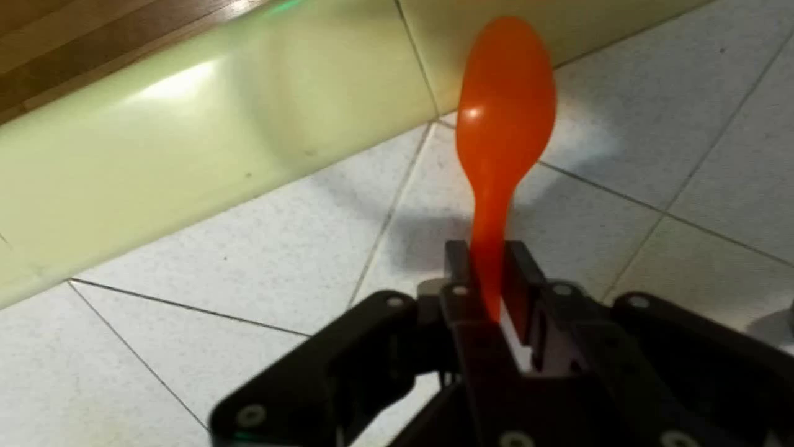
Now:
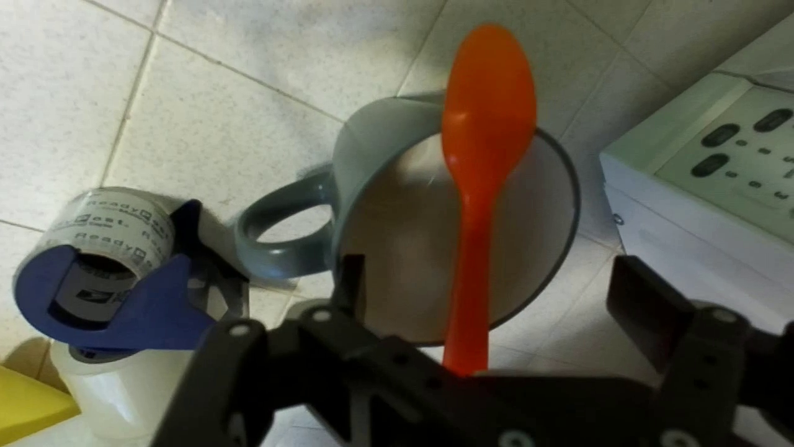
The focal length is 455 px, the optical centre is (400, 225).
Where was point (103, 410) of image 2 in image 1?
out of view
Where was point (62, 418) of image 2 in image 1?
out of view
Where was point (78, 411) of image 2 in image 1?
out of view
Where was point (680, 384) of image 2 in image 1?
on the gripper
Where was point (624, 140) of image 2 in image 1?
out of view
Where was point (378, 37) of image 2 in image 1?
out of view
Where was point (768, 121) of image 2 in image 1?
out of view
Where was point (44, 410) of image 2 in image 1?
out of view
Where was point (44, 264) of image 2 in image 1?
out of view
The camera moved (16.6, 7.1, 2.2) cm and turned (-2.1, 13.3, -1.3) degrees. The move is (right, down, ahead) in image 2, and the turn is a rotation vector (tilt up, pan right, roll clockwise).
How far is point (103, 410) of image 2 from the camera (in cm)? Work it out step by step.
In image 1: out of view, so can't triangulate
Depth: about 21.1 cm
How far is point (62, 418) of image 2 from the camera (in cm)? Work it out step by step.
In image 1: out of view, so can't triangulate
Depth: about 23.5 cm
